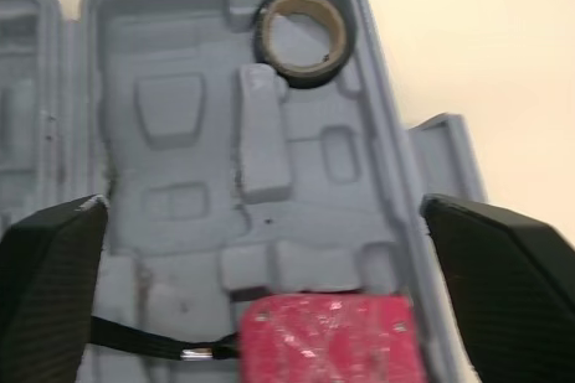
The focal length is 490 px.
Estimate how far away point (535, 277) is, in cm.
6.6
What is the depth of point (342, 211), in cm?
18.5
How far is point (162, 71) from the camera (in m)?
0.204
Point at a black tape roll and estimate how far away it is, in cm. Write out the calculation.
Pixel: (286, 4)
Endpoints: (262, 5), (340, 68)
Span in pixels = sqrt((340 - 262)^2 + (68 - 5)^2) = 100 px
True span ≈ 4.3 cm
Distance from the camera = focal length * true span / span in pixels = 490 * 4.3 / 100 = 21.1 cm
